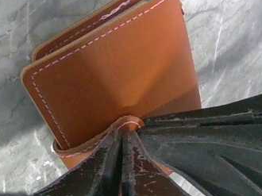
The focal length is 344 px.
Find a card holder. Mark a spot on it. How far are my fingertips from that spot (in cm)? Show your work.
Where the fingertips would meet: at (122, 133), depth ~ 14.9 cm
Card holder: at (118, 64), depth ~ 13.8 cm
Forward = object depth - fingertip depth = 13.8 - 14.9 = -1.1 cm
Right of the fingertips ~ -0.1 cm
Down from the fingertips ~ -2.9 cm
Distance = sqrt(forward**2 + right**2 + down**2) = sqrt((-1.1)**2 + (-0.1)**2 + (-2.9)**2) = 3.1 cm
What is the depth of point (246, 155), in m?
0.139
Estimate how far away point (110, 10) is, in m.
0.136
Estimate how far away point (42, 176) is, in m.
0.164
